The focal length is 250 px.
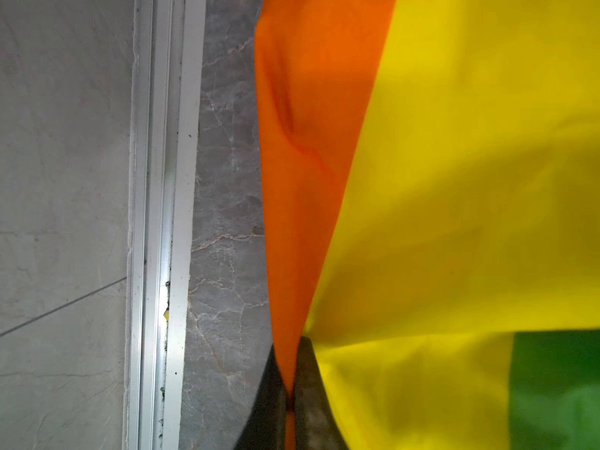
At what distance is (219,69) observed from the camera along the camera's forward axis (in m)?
0.116

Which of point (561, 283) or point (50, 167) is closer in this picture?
point (561, 283)

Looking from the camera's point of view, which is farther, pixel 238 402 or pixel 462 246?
pixel 238 402

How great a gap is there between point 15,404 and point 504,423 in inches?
9.69

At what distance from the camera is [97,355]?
191mm

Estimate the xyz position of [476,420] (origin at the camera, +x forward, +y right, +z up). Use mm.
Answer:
(94, 62, -64)

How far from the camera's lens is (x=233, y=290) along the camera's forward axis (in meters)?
0.133

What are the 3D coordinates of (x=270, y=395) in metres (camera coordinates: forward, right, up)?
(0.072, -0.008, -0.044)

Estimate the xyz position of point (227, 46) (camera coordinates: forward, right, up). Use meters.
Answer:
(0.113, -0.034, 0.078)

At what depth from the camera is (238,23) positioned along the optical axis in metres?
0.111

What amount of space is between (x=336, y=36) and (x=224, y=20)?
0.066 m

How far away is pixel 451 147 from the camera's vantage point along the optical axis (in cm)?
8.1

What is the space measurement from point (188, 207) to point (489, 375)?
0.144 metres

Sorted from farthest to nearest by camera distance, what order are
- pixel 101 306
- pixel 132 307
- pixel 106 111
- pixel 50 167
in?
pixel 132 307
pixel 101 306
pixel 106 111
pixel 50 167

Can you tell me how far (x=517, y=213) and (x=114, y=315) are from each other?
25.6cm

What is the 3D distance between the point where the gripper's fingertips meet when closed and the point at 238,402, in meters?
0.072

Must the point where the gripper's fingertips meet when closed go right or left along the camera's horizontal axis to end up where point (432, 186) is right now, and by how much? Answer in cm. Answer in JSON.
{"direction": "right", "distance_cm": 4.7}

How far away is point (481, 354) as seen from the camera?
91 mm

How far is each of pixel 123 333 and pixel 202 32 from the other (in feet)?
0.723

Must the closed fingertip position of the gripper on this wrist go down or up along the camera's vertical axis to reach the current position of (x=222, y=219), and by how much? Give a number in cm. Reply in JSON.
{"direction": "up", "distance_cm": 5.0}

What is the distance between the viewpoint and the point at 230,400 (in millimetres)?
144

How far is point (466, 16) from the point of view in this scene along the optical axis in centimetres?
7.3

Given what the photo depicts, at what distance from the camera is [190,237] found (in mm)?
135

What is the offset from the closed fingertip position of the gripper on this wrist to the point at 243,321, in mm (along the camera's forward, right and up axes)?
(39, -26, 0)

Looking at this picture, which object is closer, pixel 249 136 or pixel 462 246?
pixel 462 246

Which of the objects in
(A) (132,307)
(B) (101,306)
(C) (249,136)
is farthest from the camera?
(A) (132,307)

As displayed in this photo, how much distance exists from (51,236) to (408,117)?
0.654ft
